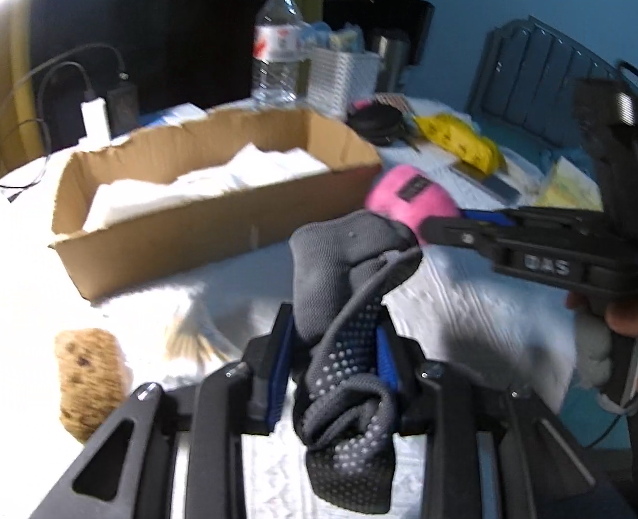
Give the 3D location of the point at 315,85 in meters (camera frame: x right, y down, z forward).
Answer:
(-0.010, -0.313, 0.477)

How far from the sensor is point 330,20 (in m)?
1.224

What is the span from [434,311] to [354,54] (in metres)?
0.429

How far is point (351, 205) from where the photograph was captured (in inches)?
10.17

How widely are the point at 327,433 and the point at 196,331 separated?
0.094 m

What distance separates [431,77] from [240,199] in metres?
2.105

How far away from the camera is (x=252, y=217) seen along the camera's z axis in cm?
20.2

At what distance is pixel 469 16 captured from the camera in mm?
1294

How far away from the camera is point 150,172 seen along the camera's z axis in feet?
0.818

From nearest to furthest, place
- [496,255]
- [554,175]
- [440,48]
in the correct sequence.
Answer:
[496,255] → [554,175] → [440,48]

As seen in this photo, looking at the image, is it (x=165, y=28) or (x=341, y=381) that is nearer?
(x=341, y=381)

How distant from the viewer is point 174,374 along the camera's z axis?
130mm

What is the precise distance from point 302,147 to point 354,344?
10.88 inches

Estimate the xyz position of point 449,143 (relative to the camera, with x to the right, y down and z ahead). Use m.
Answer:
(0.200, -0.177, 0.405)

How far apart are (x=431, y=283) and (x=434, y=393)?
17.9 centimetres

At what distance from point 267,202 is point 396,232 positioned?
104 mm

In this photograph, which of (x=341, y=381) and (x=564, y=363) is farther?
(x=564, y=363)

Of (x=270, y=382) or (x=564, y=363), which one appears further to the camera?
(x=564, y=363)

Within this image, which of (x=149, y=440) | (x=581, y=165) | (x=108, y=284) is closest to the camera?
(x=149, y=440)

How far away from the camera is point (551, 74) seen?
1250 millimetres

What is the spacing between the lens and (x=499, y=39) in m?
1.296

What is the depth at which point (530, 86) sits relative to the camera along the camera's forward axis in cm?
138.2

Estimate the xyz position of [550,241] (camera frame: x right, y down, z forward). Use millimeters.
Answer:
(105, -6, 106)
